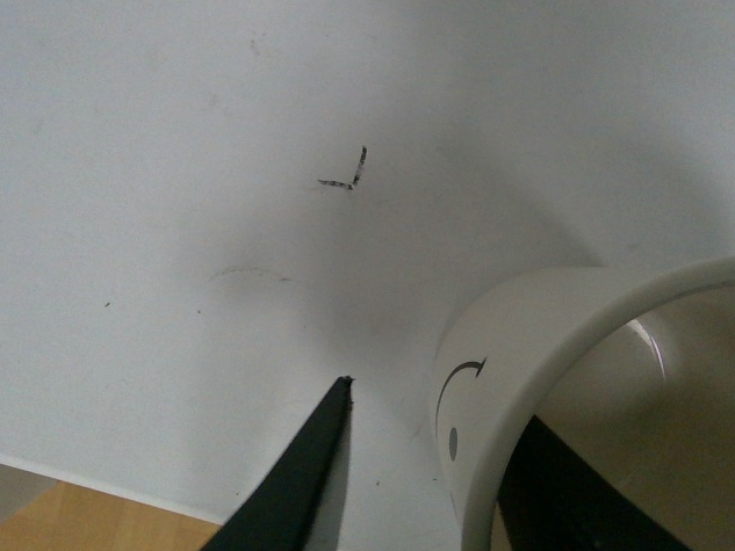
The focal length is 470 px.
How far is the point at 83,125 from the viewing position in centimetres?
15.3

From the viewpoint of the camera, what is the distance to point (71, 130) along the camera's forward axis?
15.3 centimetres

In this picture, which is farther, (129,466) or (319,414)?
(129,466)

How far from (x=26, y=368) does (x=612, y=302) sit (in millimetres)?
172

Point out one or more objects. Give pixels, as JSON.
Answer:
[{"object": "mug", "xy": [518, 347]}]

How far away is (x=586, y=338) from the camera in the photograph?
0.073m

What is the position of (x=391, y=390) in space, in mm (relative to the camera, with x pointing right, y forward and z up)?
(8, 151, -38)

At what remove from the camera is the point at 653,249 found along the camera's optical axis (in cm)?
15.3

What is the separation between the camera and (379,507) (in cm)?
15.0

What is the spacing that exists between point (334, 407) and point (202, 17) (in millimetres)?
140

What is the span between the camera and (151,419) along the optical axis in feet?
0.494

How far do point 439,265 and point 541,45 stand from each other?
0.267ft

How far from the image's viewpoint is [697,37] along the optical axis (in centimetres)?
15.6

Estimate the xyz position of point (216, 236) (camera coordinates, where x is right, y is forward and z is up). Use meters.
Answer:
(-0.050, 0.153, 0.013)

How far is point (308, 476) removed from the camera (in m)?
0.069

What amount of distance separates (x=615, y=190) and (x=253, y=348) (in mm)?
131

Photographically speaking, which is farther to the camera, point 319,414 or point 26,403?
point 26,403
